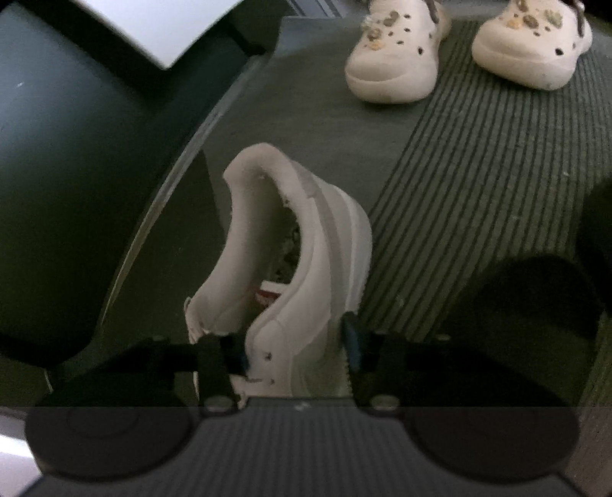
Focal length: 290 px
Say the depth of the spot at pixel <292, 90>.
37.9 centimetres
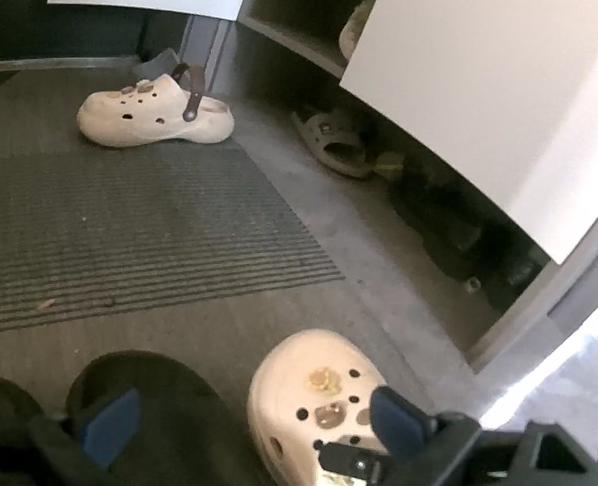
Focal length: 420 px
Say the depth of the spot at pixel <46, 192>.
43.2 centimetres
